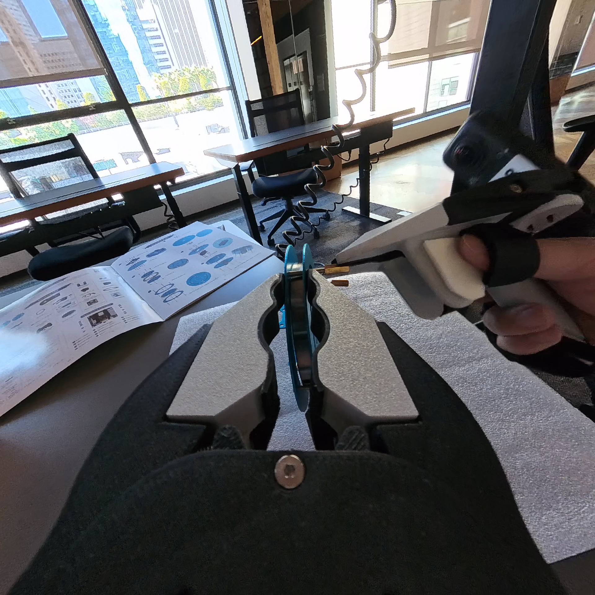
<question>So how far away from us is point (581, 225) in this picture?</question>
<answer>Approx. 5.5in</answer>
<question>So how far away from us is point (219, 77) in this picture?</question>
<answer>Approx. 112.2in</answer>
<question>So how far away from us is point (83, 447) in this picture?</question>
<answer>Approx. 8.3in</answer>
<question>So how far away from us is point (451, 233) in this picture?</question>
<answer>Approx. 5.6in</answer>
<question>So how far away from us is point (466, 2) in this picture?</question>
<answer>Approx. 142.5in</answer>
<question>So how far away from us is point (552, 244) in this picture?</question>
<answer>Approx. 4.9in</answer>
